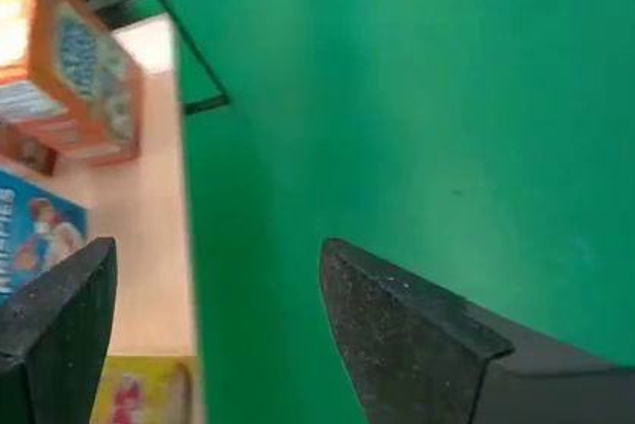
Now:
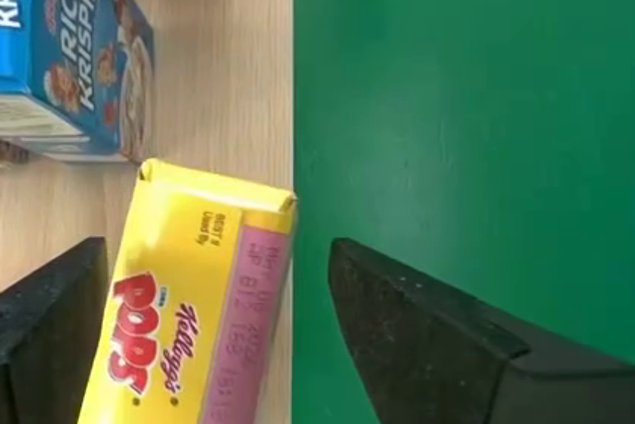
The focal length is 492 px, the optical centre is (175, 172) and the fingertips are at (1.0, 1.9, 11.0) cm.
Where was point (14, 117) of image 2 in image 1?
out of view
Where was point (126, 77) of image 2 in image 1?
[49, 257]
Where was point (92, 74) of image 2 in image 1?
[11, 266]
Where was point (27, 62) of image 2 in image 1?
out of view
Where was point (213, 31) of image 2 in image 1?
[128, 203]
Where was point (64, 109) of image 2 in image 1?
out of view
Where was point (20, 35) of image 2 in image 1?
out of view
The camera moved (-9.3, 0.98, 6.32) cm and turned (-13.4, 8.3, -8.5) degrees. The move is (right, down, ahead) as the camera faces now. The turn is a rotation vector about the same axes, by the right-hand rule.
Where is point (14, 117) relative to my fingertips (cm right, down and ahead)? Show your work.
In image 1: out of view, so can't triangulate
Depth by eye ≈ 15.5 cm
Right of the camera = (x - centre x) × depth / focal length = (14 - 175) × 15.5 / 492 = -5.1 cm
Down from the camera = (y - centre y) × depth / focal length = (117 - 172) × 15.5 / 492 = -1.7 cm
Offset = (right, down, depth) - fingertips = (-5.1, -1.7, 15.5) - (1.0, 1.9, 11.0) = (-6.1, -3.6, 4.5) cm
Would the fingertips close on that exact spot? no
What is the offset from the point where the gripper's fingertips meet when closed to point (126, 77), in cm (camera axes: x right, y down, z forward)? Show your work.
In image 1: (49, 257)
Lens distortion: small
Corrected for the turn = (49, 257) rotated by (13.4, -8.3, 8.5) degrees = (-32, 117)
Shift in x = -32 - 126 = -158 px
Pixels from centre = -32 - 175 = -207 px
Depth = (focal length × move right - pixels from centre × move ahead) / shift = (492 × (-9.3) - (-207) × 6.32) / (-158) = (-4575.6 - (-1308.24)) / (-158) = -3267.36 / (-158) = 20.7 cm
Right of the camera = (x - centre x) × depth / focal length = (126 - 175) × 20.7 / 492 = -2.1 cm
Down from the camera = (y - centre y) × depth / focal length = (77 - 172) × 20.7 / 492 = -4.0 cm
Offset = (right, down, depth) - fingertips = (-2.1, -4.0, 20.7) - (1.0, 1.9, 11.0) = (-3.1, -5.9, 9.7) cm
Would the fingertips close on that exact spot? no
